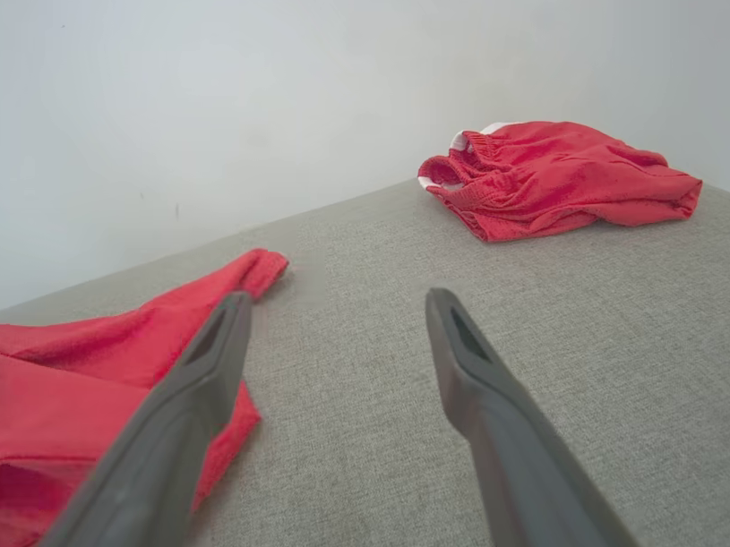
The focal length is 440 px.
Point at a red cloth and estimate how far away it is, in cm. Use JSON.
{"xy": [530, 179], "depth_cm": 28.9}
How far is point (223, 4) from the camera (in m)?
0.50
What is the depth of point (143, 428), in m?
0.07
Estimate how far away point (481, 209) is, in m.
0.31
